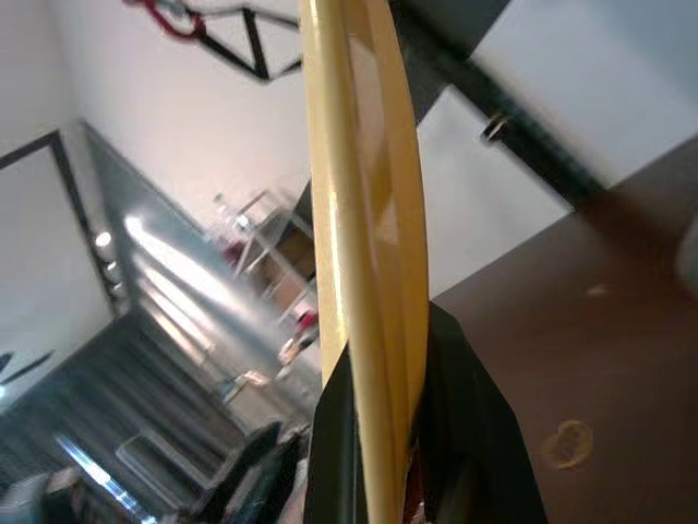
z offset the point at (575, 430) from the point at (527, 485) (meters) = 0.260
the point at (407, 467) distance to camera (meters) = 0.066
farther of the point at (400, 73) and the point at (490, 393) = point at (400, 73)
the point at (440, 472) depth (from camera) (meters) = 0.066
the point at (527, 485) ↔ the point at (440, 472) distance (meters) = 0.012
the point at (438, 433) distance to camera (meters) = 0.068
